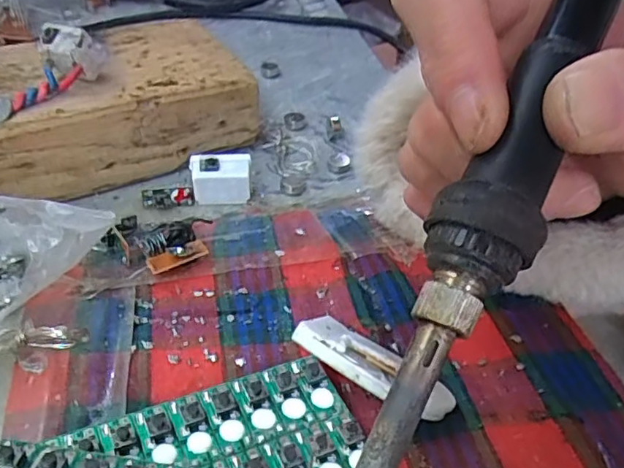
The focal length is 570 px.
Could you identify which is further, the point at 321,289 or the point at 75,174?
the point at 75,174

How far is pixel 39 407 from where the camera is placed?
16.4cm

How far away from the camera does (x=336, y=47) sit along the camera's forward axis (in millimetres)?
405

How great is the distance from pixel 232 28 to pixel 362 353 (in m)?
0.302

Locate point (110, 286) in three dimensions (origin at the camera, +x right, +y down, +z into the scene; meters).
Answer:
(-0.074, 0.019, 0.204)

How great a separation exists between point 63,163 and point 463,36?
0.575 feet

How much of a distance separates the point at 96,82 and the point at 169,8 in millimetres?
192

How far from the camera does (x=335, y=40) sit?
1.343 feet

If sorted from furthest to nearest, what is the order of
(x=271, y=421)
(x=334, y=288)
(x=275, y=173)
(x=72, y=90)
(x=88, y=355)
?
(x=275, y=173), (x=72, y=90), (x=334, y=288), (x=88, y=355), (x=271, y=421)

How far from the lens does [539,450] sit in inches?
6.72

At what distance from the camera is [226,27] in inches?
16.21

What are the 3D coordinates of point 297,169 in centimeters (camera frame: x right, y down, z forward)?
(-0.8, -3.0, 28.2)

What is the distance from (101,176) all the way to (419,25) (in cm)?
16.6

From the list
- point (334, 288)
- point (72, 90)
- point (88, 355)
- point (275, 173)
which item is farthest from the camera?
point (275, 173)

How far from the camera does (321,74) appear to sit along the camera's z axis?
37.3 centimetres

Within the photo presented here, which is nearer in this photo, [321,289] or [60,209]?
[60,209]

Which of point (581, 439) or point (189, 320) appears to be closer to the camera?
point (581, 439)

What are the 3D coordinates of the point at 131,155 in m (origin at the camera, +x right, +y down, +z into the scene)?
(-0.080, -0.034, 0.254)

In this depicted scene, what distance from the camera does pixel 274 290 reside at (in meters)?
0.212

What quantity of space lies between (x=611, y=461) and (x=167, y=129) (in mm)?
208

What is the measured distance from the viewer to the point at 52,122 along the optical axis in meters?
0.227

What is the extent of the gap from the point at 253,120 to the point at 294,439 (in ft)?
0.558

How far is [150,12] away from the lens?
417mm
